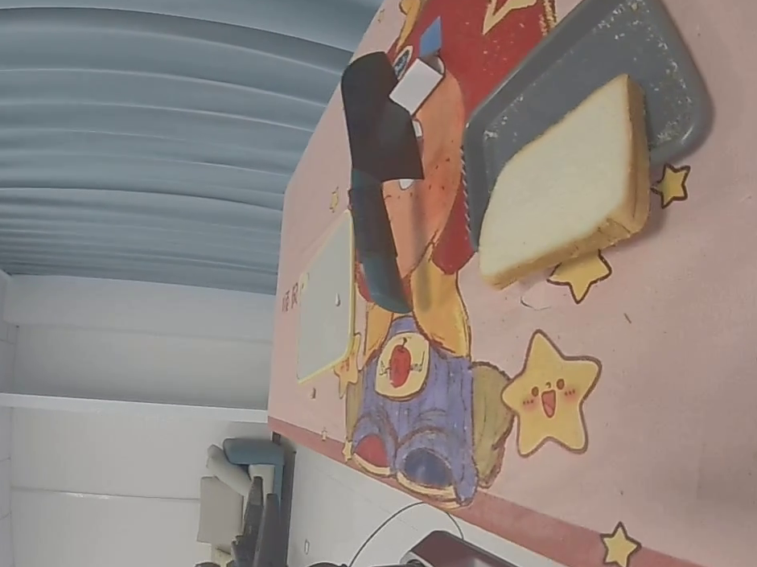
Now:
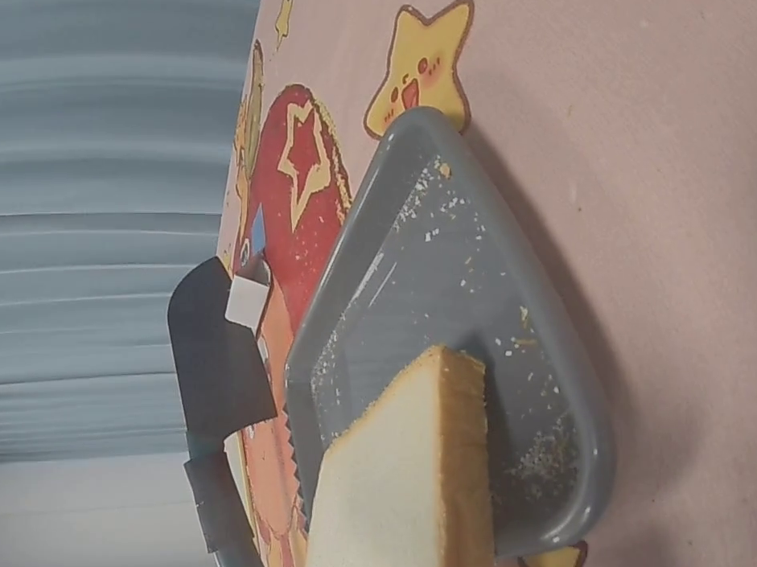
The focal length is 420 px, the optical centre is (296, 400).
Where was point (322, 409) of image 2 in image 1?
[493, 148]
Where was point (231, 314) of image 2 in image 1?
[395, 95]
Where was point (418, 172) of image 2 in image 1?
[617, 4]
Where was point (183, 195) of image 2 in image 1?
[298, 17]
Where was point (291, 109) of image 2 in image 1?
out of view
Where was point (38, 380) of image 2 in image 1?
[99, 188]
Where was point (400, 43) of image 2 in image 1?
out of view
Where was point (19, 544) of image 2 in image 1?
[48, 355]
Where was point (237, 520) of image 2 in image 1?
[386, 239]
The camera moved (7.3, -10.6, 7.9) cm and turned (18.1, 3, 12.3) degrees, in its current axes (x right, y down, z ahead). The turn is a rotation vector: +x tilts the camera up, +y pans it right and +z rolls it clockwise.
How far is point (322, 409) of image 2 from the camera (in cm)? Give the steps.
In image 1: (493, 148)
Lens distortion: too large to triangulate
Depth ≈ 19.4 cm
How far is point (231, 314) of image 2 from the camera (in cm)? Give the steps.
In image 1: (395, 95)
Lens distortion: too large to triangulate
Depth ≈ 31.5 cm
